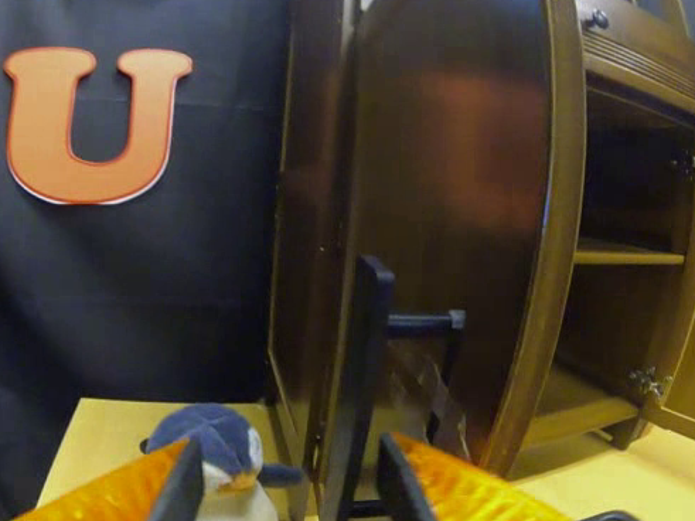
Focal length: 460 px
Q: Measure how much further back pixel [598, 156] is relative to pixel [585, 14]. In metres, please.
A: ~0.304 metres
Q: Give me the direct distance from pixel [47, 231] to pixel [623, 74]. In metres, please.
A: ~0.851 metres
Q: how far pixel [33, 251] from pixel [598, 156]
In metres, please.
A: ~0.973 metres
Q: Compute the depth of pixel [33, 251] in camera coordinates. In metres, please.
A: ~0.613 metres
